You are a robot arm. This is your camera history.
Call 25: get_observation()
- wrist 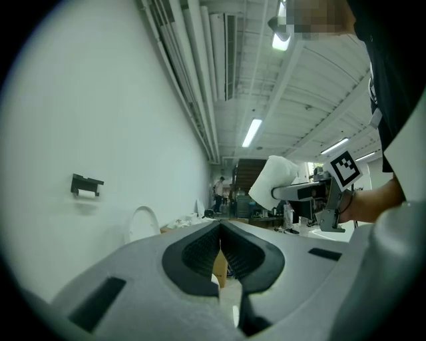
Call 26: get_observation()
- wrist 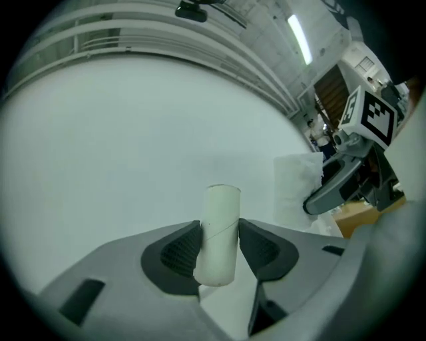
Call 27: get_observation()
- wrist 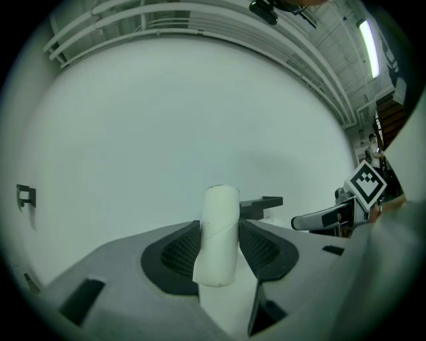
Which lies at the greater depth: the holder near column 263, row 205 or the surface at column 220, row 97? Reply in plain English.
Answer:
Looks like the surface at column 220, row 97.
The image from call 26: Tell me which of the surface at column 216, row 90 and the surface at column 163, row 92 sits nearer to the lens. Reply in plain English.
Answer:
Looks like the surface at column 163, row 92.
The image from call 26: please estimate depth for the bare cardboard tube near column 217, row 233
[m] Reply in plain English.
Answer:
The depth is 0.09 m.
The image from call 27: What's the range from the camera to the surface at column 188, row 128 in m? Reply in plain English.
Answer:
I'd estimate 0.30 m.
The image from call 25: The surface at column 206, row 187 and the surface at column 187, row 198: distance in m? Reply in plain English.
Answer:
1.91 m or so.
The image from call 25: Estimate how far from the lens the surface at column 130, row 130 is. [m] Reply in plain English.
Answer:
Close to 0.65 m.
